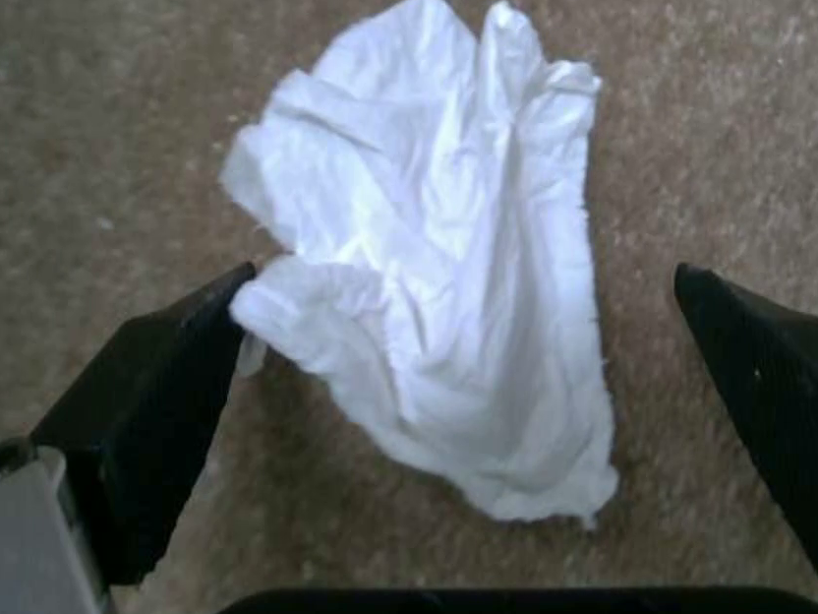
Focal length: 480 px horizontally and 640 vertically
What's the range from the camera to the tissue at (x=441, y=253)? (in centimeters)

Around 11.0 centimeters

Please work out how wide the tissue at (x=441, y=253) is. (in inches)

Around 2.9 inches

